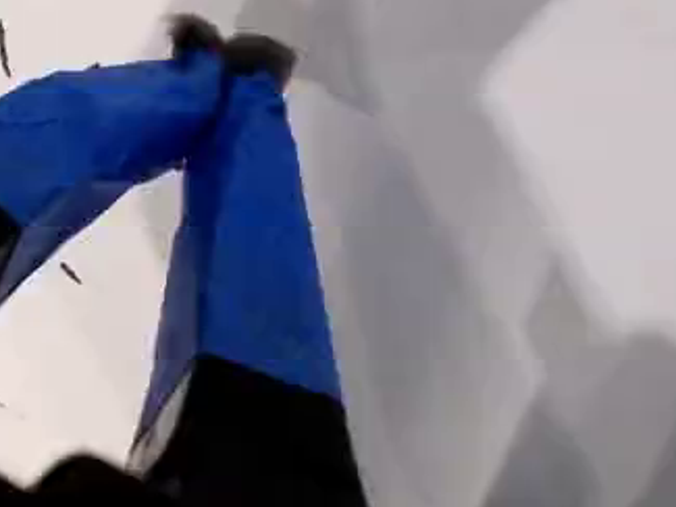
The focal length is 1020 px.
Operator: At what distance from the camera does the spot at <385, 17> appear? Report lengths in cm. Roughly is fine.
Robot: roughly 15 cm
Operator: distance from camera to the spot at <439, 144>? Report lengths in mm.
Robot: roughly 157 mm
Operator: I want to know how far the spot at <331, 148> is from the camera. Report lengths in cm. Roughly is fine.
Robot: roughly 17 cm
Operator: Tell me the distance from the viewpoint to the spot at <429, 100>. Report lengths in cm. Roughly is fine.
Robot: roughly 16 cm
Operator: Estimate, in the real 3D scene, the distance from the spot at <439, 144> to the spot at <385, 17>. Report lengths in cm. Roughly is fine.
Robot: roughly 2 cm
